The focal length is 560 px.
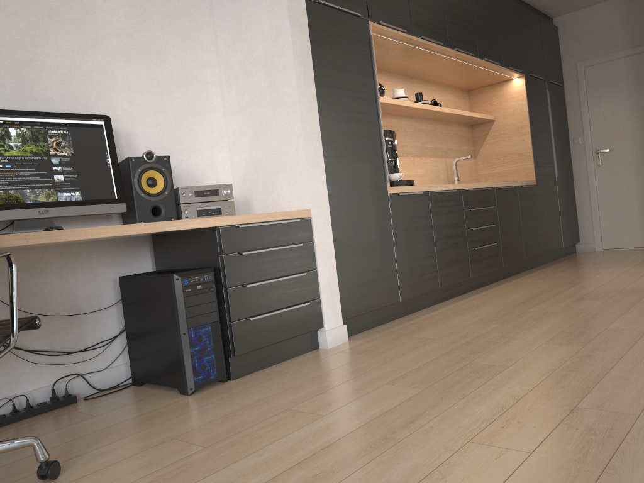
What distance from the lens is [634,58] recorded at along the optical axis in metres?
5.91

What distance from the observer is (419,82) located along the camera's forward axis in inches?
200

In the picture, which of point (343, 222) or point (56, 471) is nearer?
point (56, 471)

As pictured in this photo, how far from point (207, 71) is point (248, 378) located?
1803 mm

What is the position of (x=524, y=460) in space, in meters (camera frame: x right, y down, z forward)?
(0.52, 0.56, 1.43)

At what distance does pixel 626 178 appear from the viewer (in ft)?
19.9

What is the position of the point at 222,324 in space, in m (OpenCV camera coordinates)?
(-0.45, 0.38, 2.54)

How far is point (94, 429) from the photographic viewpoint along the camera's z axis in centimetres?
209

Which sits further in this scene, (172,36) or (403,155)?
(403,155)

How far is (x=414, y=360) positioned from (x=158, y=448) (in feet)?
3.93

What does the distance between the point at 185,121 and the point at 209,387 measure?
1.49m

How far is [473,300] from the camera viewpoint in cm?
398

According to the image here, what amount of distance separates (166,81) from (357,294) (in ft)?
5.21

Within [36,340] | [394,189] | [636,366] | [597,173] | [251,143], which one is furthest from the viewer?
[597,173]

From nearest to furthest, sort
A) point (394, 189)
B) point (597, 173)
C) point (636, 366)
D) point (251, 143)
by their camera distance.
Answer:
point (636, 366)
point (251, 143)
point (394, 189)
point (597, 173)

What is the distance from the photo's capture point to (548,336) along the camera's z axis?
2.69 m

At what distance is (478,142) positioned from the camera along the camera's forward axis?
5835 millimetres

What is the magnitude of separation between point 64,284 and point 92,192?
1.47 feet

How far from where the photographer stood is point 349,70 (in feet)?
10.8

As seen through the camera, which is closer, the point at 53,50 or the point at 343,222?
the point at 53,50

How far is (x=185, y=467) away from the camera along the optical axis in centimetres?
163

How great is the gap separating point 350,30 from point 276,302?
1727 millimetres

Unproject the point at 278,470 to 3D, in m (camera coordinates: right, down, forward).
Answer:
(-0.12, 0.63, 1.54)
